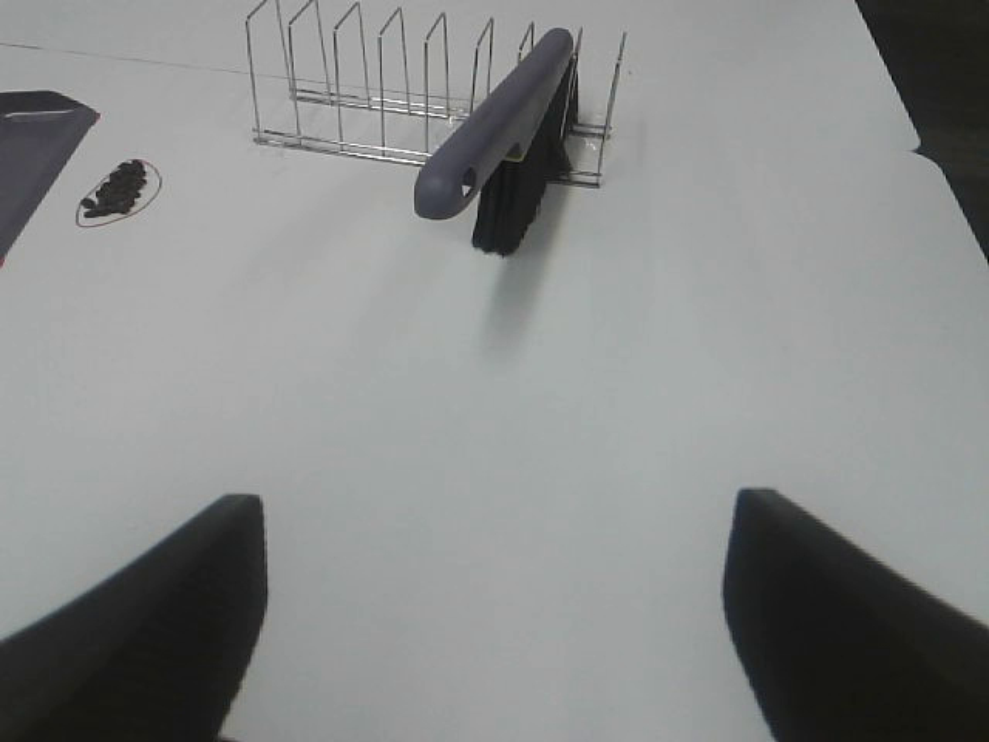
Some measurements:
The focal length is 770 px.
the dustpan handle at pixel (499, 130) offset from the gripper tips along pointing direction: 37 cm.
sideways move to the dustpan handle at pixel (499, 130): Right 1 cm.
